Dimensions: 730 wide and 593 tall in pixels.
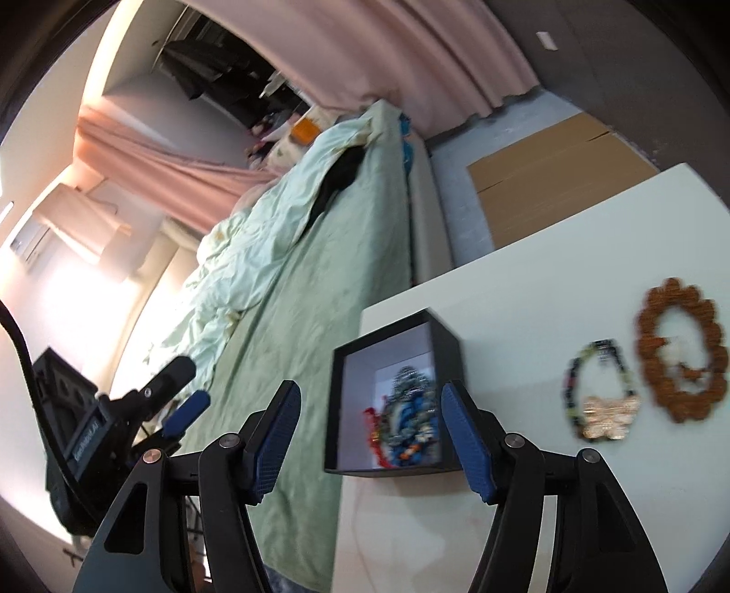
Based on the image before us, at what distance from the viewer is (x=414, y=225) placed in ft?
2.254

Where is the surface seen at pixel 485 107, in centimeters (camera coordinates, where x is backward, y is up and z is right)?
(-108.1, 107.8, 60.8)

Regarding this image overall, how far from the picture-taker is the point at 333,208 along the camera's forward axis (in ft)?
2.186

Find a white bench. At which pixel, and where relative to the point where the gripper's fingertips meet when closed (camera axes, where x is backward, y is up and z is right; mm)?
[548, 283], offset (-70, 62, 148)

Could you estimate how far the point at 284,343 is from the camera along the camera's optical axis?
1.578ft

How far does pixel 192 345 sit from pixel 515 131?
166.2 cm

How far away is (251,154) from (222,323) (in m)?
1.823

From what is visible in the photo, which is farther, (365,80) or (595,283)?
(365,80)

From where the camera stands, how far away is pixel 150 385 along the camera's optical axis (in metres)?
0.128

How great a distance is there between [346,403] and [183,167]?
6.813 feet

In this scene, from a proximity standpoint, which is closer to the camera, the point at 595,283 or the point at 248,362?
the point at 595,283

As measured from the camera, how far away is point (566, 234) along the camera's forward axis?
0.658ft

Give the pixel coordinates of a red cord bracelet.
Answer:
[375,429]

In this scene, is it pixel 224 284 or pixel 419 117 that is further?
pixel 419 117

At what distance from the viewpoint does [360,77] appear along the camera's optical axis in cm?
102.8

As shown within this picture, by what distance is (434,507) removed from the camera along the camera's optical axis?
0.176 metres

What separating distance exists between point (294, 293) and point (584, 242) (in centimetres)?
50.8

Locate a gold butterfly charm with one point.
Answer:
[610, 419]

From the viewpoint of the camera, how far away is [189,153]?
1488 millimetres

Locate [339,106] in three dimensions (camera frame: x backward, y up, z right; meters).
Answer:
(-1.111, 1.030, -0.146)
